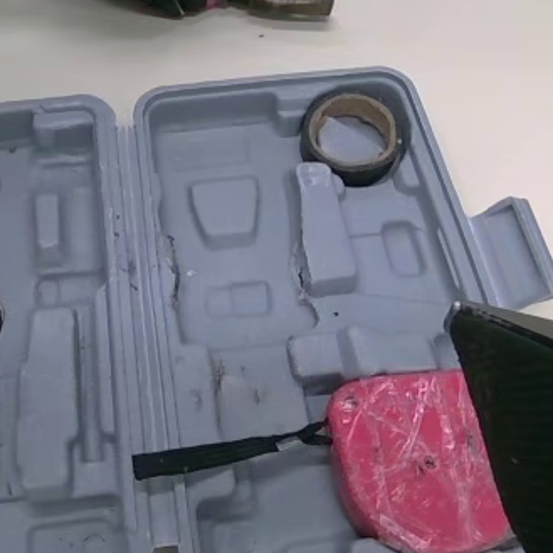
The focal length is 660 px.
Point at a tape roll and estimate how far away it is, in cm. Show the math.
Pixel: (343, 103)
Opposite edges: (309, 111), (394, 162)
Size in the image = sqrt((394 - 309)**2 + (162 - 111)**2) = 99 px
Real size ~ 4.1 cm
Distance from the camera = focal length * real size / size in the image = 660 * 4.1 / 99 = 27.3 cm
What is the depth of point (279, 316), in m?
0.24
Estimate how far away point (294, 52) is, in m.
0.31
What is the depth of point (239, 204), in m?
0.26
